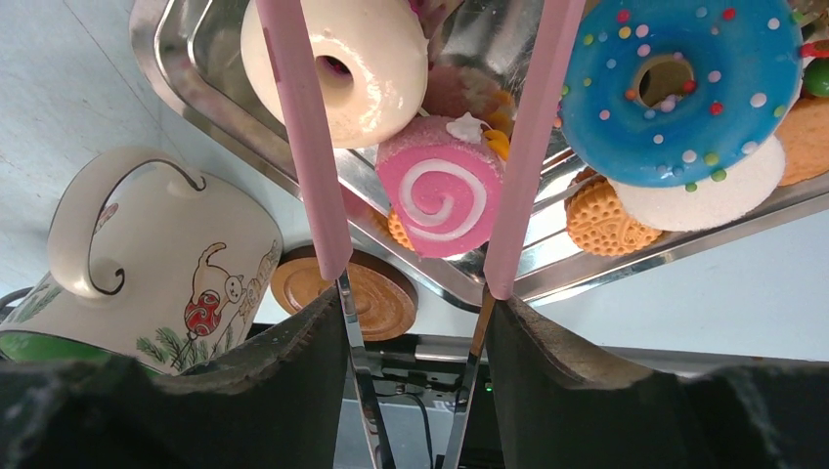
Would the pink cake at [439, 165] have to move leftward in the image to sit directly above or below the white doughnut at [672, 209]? no
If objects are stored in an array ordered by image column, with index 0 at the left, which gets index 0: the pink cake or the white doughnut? the pink cake
